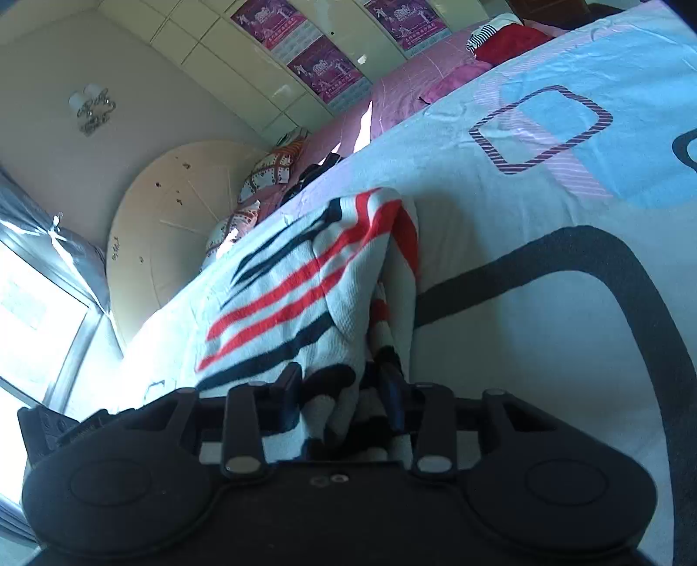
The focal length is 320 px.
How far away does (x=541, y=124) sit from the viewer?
0.20 meters

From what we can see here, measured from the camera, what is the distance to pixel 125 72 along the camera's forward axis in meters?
1.49

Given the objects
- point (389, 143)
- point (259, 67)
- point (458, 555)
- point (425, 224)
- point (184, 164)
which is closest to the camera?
point (458, 555)

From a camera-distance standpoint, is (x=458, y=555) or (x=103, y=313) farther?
(x=103, y=313)

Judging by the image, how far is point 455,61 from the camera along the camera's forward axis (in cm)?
103.1

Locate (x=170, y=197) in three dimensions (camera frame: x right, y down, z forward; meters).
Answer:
(-0.924, -0.545, 1.534)

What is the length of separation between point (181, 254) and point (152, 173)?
1.708 feet

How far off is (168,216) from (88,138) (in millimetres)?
724

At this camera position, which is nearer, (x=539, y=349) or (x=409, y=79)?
(x=539, y=349)

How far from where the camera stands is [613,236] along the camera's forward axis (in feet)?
0.42

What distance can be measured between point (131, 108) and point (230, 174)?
85.6 cm

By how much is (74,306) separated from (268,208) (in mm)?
1045

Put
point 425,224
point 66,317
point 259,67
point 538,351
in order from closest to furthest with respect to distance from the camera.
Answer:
point 538,351 → point 425,224 → point 66,317 → point 259,67

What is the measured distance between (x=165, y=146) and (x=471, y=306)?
6.934 feet

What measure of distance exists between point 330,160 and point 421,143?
2.924 feet

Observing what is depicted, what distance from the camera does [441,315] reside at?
192mm

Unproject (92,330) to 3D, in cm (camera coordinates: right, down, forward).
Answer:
(-106.4, 13.9, 109.3)

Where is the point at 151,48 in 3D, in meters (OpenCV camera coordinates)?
(-1.533, -2.008, 1.701)

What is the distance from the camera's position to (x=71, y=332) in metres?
1.05

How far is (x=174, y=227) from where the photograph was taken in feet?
4.91

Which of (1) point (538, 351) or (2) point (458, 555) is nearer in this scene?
(2) point (458, 555)

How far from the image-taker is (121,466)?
4.8cm

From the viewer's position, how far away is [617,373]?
10.3 cm
